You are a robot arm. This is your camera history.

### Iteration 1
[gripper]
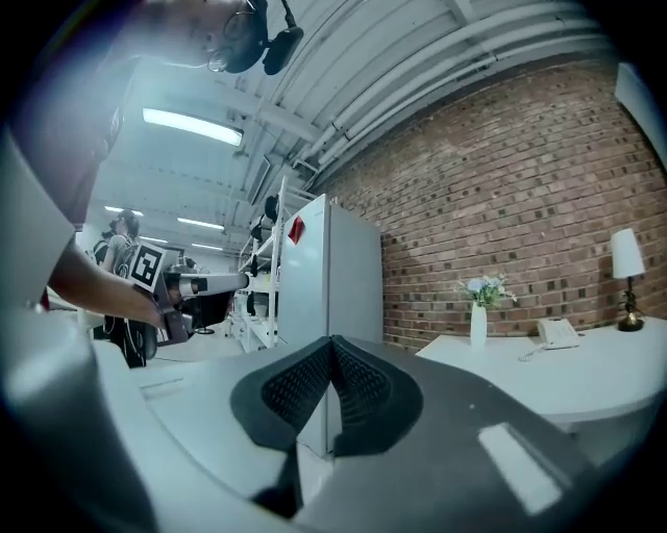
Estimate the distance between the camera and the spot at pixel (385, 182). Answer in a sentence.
Along the camera's viewing axis, the spot at pixel (385, 182) is 123.4 cm out.
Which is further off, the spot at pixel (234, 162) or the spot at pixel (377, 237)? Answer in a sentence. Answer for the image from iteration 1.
Of the spot at pixel (234, 162) and the spot at pixel (377, 237), the one farther from the camera is the spot at pixel (234, 162).
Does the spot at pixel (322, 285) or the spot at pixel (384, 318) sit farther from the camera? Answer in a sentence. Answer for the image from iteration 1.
Looking at the spot at pixel (322, 285) and the spot at pixel (384, 318), the one further back is the spot at pixel (384, 318).

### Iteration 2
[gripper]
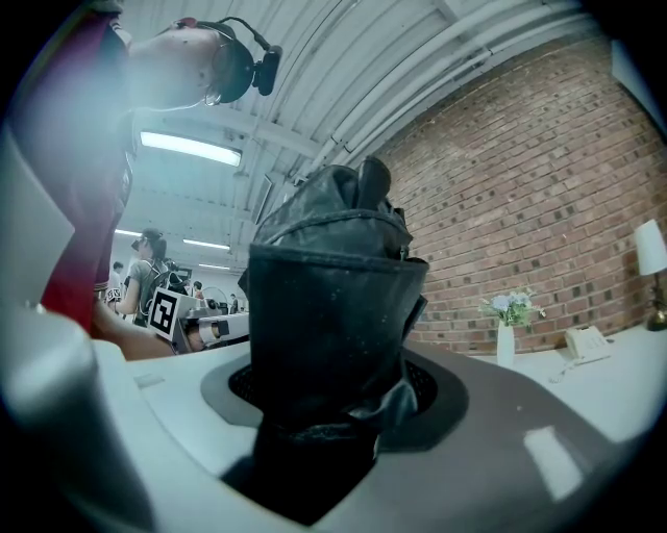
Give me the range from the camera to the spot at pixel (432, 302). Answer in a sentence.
From where the picture was taken, the spot at pixel (432, 302) is about 83.8 cm away.
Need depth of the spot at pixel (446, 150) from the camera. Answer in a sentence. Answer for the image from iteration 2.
Seen from the camera, the spot at pixel (446, 150) lies at a depth of 79.6 cm.
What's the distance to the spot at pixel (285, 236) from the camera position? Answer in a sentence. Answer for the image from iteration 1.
The photo places the spot at pixel (285, 236) at a depth of 110.2 cm.
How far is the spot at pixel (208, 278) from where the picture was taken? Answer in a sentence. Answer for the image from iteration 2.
Along the camera's viewing axis, the spot at pixel (208, 278) is 444.6 cm out.
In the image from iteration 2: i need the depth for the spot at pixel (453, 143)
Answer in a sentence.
The photo places the spot at pixel (453, 143) at a depth of 74.8 cm.
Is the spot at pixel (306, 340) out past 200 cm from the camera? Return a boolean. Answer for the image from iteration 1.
false
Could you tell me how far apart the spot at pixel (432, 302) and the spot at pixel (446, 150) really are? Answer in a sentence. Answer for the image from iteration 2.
The direct distance between the spot at pixel (432, 302) and the spot at pixel (446, 150) works out to 101.8 cm.
